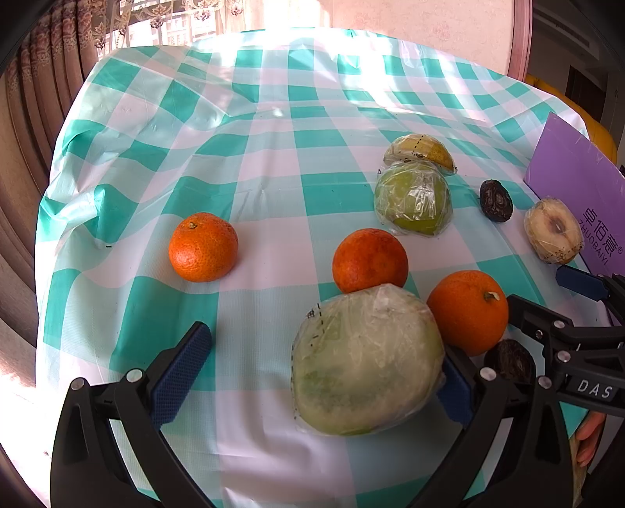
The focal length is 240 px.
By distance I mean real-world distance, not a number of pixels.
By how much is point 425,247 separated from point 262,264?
108 mm

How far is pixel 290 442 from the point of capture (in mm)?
80

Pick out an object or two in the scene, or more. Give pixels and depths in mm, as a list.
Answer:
- teal-and-white tablecloth (274, 117): 315 mm

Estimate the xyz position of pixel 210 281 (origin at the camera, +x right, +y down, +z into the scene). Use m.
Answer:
(-0.060, 0.015, 0.134)

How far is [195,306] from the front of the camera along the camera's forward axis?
0.123 metres

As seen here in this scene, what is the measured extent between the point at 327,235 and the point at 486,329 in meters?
0.111

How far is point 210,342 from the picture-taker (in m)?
0.108

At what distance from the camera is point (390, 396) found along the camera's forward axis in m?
0.067

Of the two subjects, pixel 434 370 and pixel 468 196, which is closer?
pixel 434 370

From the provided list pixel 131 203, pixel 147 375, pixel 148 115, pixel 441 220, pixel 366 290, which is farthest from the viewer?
pixel 148 115

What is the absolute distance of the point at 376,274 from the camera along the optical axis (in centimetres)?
10.5

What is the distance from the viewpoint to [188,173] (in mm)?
193

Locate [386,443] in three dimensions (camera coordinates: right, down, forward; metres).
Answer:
(0.033, 0.081, 0.078)

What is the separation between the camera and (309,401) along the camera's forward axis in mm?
71

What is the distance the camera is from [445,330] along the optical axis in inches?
3.58

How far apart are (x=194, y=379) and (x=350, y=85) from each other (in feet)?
1.844

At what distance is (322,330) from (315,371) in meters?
0.018

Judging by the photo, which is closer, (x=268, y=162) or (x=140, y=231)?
(x=140, y=231)
